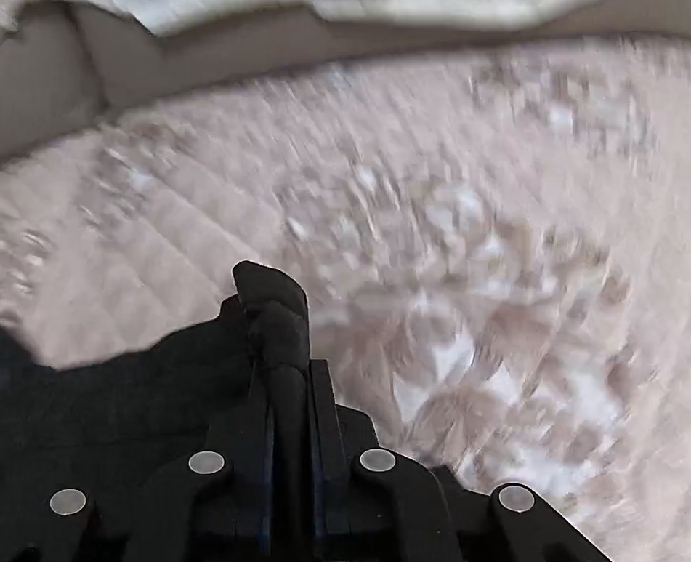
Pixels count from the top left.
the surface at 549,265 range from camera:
21.1 centimeters
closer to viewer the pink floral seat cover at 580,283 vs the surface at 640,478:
the surface at 640,478
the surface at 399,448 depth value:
17.1 centimeters
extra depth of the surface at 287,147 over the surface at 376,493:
22.2 centimeters
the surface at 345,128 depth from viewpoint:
30.0 centimeters
